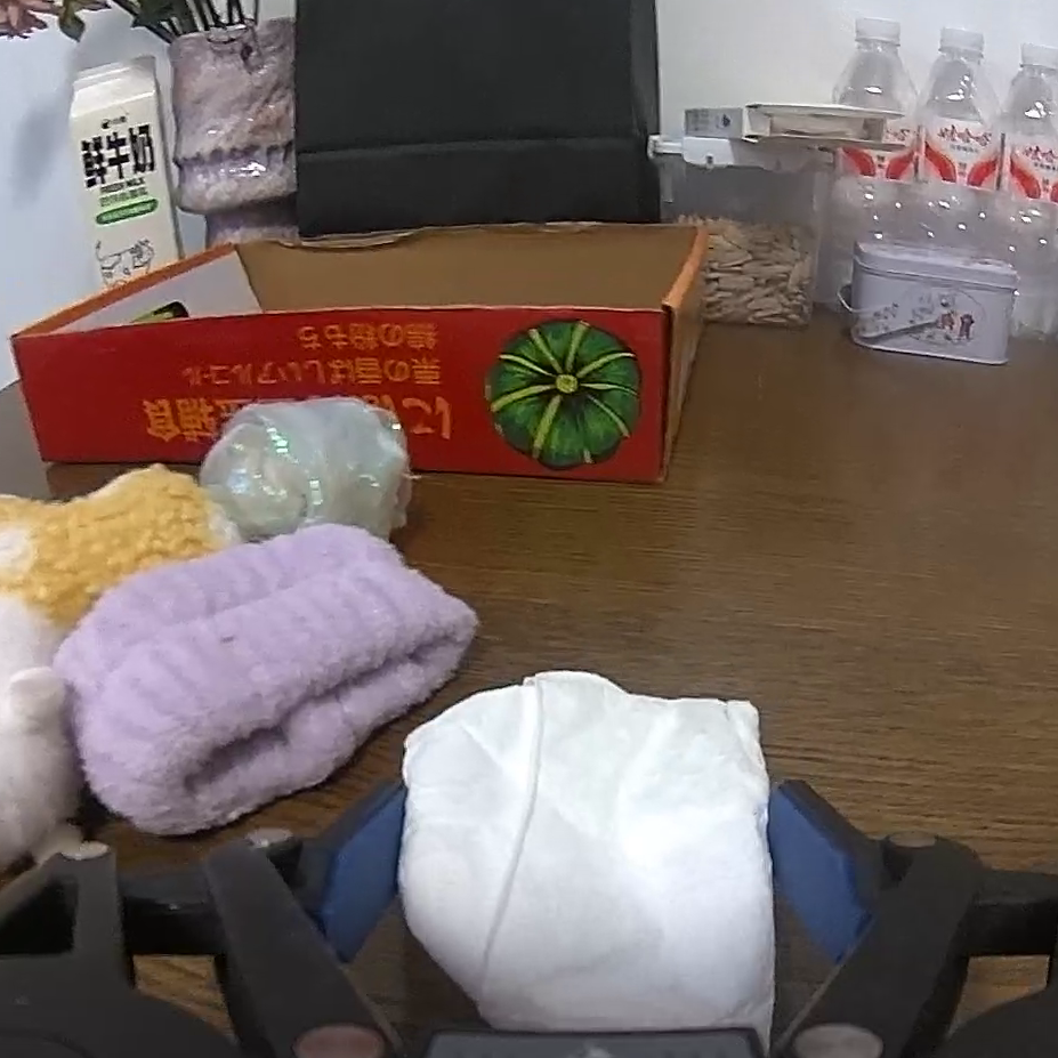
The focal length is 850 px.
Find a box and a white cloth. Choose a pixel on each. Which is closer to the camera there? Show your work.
Box: pixel (517, 349), depth ≈ 30.2 cm
White cloth: pixel (587, 880), depth ≈ 11.1 cm
Comparison: 11.1 < 30.2
Answer: white cloth
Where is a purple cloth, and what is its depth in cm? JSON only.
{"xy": [225, 679], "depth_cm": 16.8}
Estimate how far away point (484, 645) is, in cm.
24.0
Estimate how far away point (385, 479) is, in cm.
25.5
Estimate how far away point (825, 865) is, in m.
0.102
